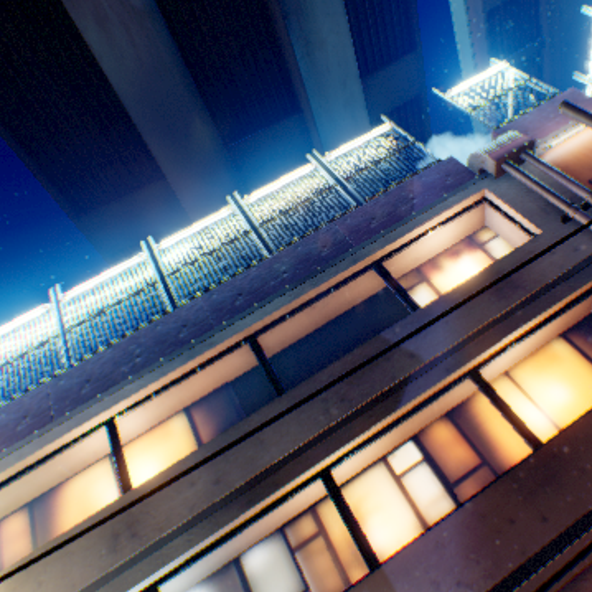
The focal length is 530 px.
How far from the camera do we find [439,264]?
432 inches

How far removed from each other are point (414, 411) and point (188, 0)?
58.1 ft

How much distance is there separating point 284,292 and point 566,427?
5435 millimetres

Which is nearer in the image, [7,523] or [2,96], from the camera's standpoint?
[7,523]

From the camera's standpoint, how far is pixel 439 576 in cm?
681

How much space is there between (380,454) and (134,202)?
1801 centimetres

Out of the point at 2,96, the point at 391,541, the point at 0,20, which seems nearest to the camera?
the point at 391,541

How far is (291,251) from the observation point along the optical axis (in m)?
11.0

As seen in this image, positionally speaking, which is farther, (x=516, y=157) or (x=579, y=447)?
(x=516, y=157)

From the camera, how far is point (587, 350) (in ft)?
29.2

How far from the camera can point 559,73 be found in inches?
1020

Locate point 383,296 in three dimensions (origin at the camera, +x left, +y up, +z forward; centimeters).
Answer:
(-187, 3, 1096)

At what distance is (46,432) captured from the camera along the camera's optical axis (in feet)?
32.8

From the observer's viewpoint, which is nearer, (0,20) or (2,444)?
(2,444)

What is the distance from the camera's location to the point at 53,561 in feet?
28.0

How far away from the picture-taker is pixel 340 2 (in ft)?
64.9

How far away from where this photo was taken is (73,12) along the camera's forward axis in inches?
659

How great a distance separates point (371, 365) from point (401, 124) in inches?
849

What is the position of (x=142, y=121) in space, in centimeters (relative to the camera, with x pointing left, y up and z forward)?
(561, 657, 1988)

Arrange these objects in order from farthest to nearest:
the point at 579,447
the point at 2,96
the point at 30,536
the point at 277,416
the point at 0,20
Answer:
1. the point at 2,96
2. the point at 0,20
3. the point at 30,536
4. the point at 579,447
5. the point at 277,416

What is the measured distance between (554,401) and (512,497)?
2.30 meters

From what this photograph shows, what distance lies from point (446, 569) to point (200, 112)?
18.2 meters

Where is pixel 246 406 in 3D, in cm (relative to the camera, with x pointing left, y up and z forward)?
(87, -204, 1037)
